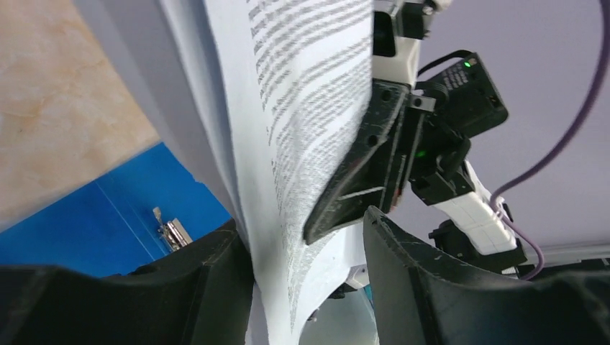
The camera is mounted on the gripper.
Of the two, the surface at x=252, y=228 and the surface at x=390, y=167, the farther is the surface at x=390, y=167.
Of the surface at x=526, y=18 and the surface at x=129, y=247, the shallower in depth is the surface at x=129, y=247.
The surface at x=448, y=114 sits 11.3 inches from the camera.
Of the surface at x=203, y=171 and the surface at x=421, y=123, the one sitting further away is the surface at x=421, y=123.
